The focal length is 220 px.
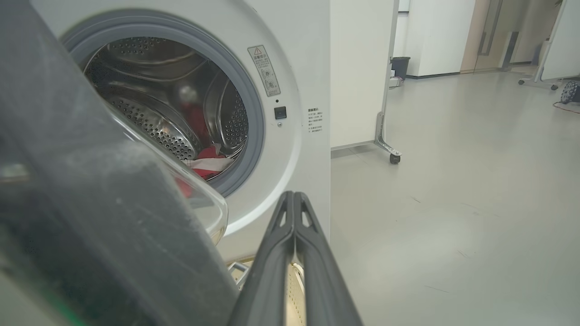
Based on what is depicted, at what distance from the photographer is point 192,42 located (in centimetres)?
31.3

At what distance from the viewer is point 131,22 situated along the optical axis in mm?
285

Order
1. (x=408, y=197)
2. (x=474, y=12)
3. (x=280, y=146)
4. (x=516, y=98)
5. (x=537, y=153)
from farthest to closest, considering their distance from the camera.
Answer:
(x=474, y=12), (x=516, y=98), (x=537, y=153), (x=408, y=197), (x=280, y=146)

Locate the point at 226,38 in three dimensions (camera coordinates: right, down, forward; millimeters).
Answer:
(-95, -201, 326)

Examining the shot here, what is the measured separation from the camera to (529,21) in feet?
8.657

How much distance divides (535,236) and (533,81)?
10.208 ft

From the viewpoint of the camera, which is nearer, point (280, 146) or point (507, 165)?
point (280, 146)

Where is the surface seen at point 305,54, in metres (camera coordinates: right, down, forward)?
(0.024, -0.192, 0.353)

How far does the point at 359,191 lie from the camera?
0.945 m

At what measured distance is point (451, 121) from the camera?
63.07 inches

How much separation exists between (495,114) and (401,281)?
6.158 feet

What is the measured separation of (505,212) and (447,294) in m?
0.477

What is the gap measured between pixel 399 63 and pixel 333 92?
2.376 m

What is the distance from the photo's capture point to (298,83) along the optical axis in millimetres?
373

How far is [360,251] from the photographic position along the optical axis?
2.241ft

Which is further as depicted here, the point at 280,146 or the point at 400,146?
the point at 400,146

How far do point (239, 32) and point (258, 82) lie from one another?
0.078 m

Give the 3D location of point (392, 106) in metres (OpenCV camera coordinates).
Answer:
(0.920, -0.607, 1.996)

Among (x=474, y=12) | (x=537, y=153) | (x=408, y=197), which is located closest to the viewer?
(x=408, y=197)

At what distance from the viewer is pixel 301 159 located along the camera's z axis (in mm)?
442

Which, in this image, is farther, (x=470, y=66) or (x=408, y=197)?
(x=470, y=66)

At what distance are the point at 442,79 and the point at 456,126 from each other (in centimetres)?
206.6

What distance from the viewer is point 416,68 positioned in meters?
2.830
